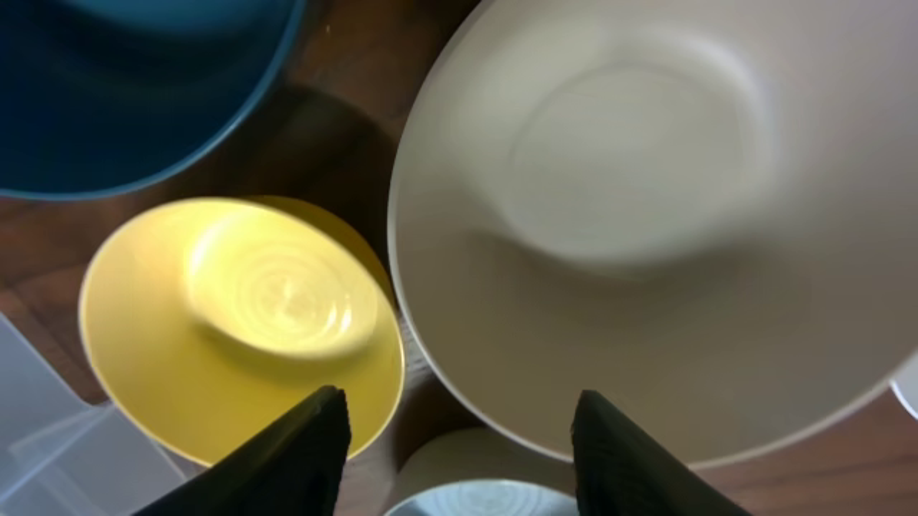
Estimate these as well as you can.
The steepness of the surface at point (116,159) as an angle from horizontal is 75°.
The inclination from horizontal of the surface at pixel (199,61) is 7°.
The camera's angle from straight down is 22°.
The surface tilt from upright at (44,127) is 16°.
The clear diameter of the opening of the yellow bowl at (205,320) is 11 centimeters.
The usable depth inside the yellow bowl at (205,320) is 4 centimeters.
